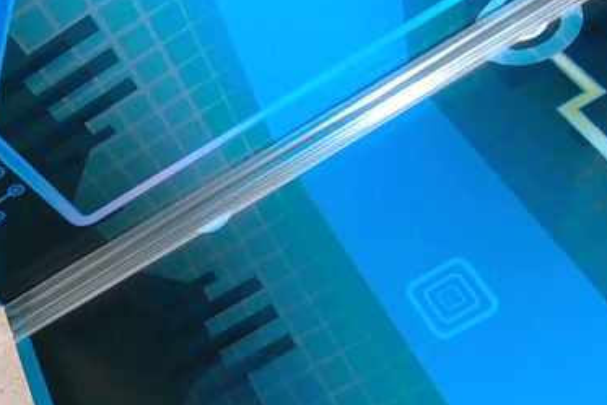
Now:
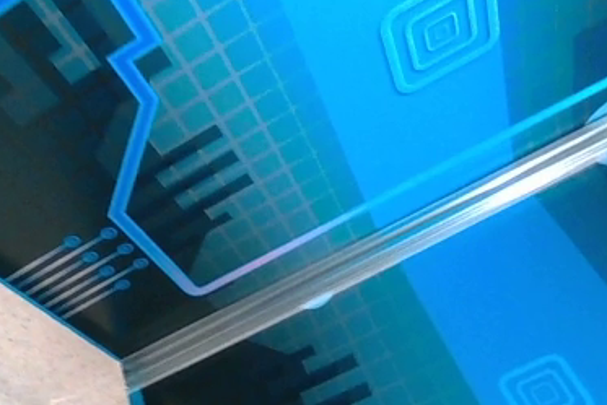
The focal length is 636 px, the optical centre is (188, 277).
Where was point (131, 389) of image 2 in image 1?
[18, 336]
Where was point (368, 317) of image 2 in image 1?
[270, 236]
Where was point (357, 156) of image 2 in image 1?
[250, 56]
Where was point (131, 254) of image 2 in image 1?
[3, 179]
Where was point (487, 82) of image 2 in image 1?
out of view
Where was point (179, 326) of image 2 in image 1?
[67, 262]
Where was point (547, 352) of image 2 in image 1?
[451, 255]
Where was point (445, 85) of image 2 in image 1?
out of view
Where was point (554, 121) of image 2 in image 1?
[447, 16]
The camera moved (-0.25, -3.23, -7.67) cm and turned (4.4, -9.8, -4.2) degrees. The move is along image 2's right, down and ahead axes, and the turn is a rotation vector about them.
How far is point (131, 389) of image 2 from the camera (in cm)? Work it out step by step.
Match in image 1: (18, 336)
Lens distortion: small
Corrected for the turn = (18, 336) rotated by (-4.4, 9.8, 4.2) degrees = (124, 375)
Disparity in y = 375 - 389 = -14 px
Pixels from centre = 375 - 277 = 98 px
Depth = (focal length * move down - pixels from centre * move ahead) / disparity = (636 * (-3.23) - 98 * (-7.67)) / (-14) = (-2054.28 - (-751.66)) / (-14) = -1302.62 / (-14) = 93.0 cm
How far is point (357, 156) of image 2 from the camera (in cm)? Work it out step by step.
Match in image 1: (250, 56)
Lens distortion: small
Corrected for the turn = (250, 56) rotated by (-4.4, 9.8, 4.2) degrees = (375, 112)
Disparity in y = 112 - 156 = -44 px
Pixels from centre = 112 - 277 = -165 px
Depth = (focal length * move down - pixels from centre * move ahead) / disparity = (636 * (-3.23) - (-165) * (-7.67)) / (-44) = (-2054.28 - 1265.55) / (-44) = -3319.83 / (-44) = 75.5 cm
